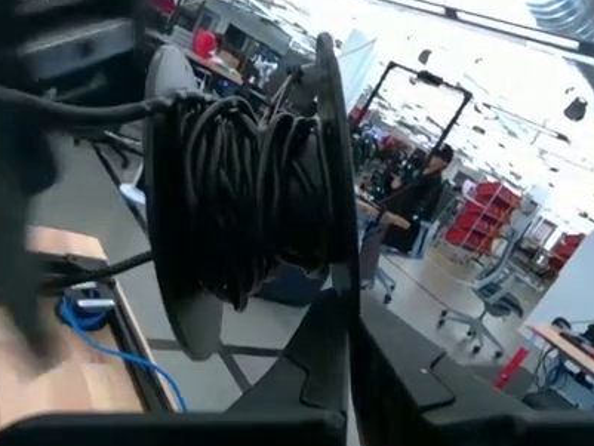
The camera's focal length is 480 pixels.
Please identify which of the spot at pixel 28,362 and the grey spool near 240,193 is nearest the camera. Tell me briefly.

Closer: the grey spool near 240,193

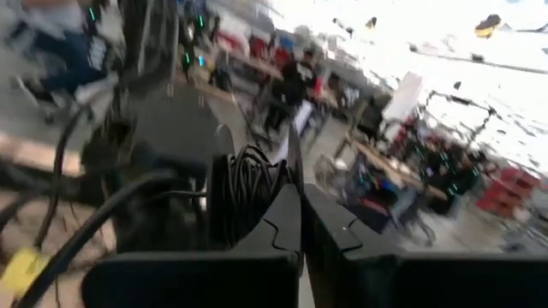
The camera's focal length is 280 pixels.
Please identify which of the spot at pixel 284,88 and the spot at pixel 171,119 is nearest the camera. Tell me briefly.

Closer: the spot at pixel 171,119

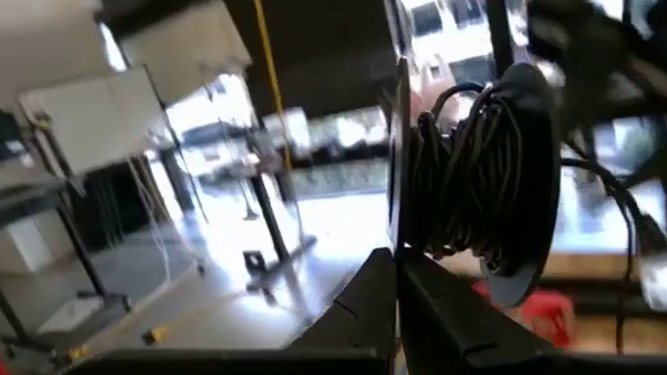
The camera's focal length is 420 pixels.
Please identify which of the round spool near 481,177 and the spot at pixel 347,200 is nearest the camera. Tell me briefly.

Closer: the round spool near 481,177

